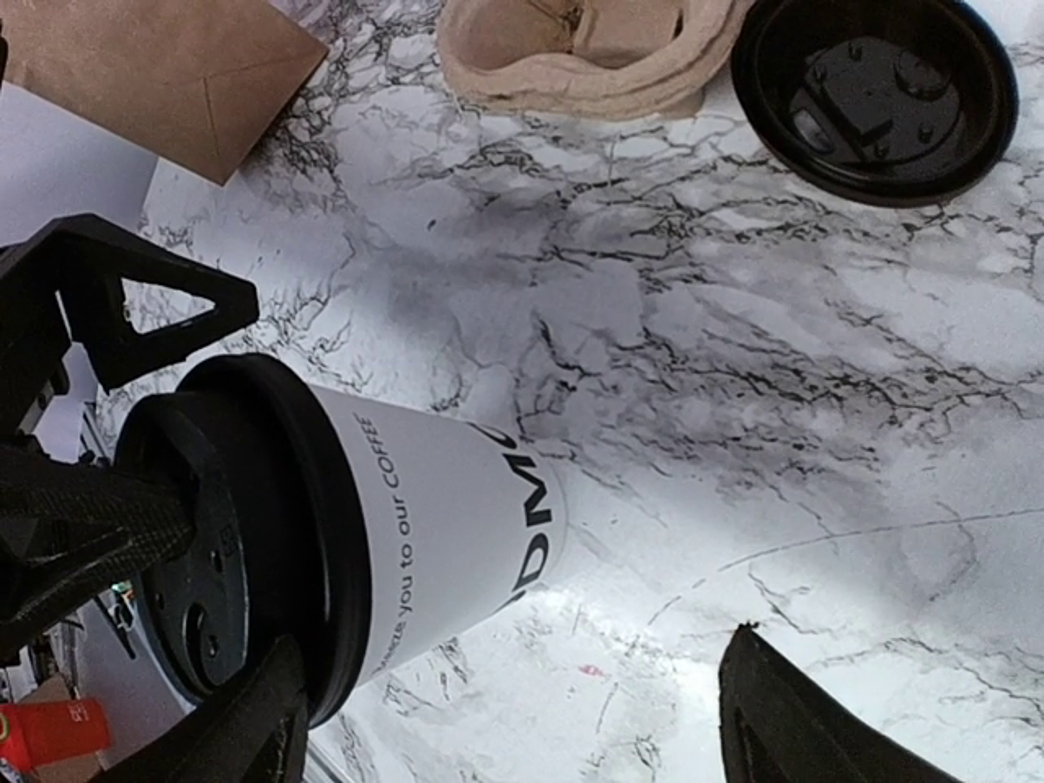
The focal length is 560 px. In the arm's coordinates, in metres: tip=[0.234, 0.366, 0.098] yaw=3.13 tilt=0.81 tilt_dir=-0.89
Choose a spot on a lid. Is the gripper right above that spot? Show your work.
Lid: pixel (886, 98)
Spot straight below the gripper: (668, 581)
Gap right in the image: about 0.087 m
Gap up in the image: about 0.145 m
Image right, in the arm's axes = (cos(yaw), sin(yaw)) = (cos(3.13), sin(3.13)) = (-1.000, 0.012)
Image up, in the arm's axes = (-sin(yaw), cos(yaw)) = (-0.012, -1.000)
Move = gap right * image right + gap up * image up = 0.087 * (-1.000, 0.012) + 0.145 * (-0.012, -1.000) = (-0.089, -0.144) m
Target = tip + move = (0.234, 0.366) + (-0.089, -0.144) = (0.145, 0.222) m
Length of the move = sqrt((-0.089)^2 + (-0.144)^2) = 0.169 m
Lined up (within 0.02 m)? 0.169 >= 0.02, so no
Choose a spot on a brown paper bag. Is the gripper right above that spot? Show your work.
Brown paper bag: pixel (186, 77)
Spot straight below the gripper: (668, 581)
Gap right in the image: about -0.237 m
Gap up in the image: about 0.262 m
Image right, in the arm's axes = (cos(yaw), sin(yaw)) = (cos(3.13), sin(3.13)) = (-1.000, 0.012)
Image up, in the arm's axes = (-sin(yaw), cos(yaw)) = (-0.012, -1.000)
Move = gap right * image right + gap up * image up = -0.237 * (-1.000, 0.012) + 0.262 * (-0.012, -1.000) = (0.234, -0.265) m
Target = tip + move = (0.234, 0.366) + (0.234, -0.265) = (0.468, 0.101) m
Length of the move = sqrt(0.234^2 + (-0.265)^2) = 0.354 m
Lined up (within 0.02 m)? 0.354 >= 0.02, so no
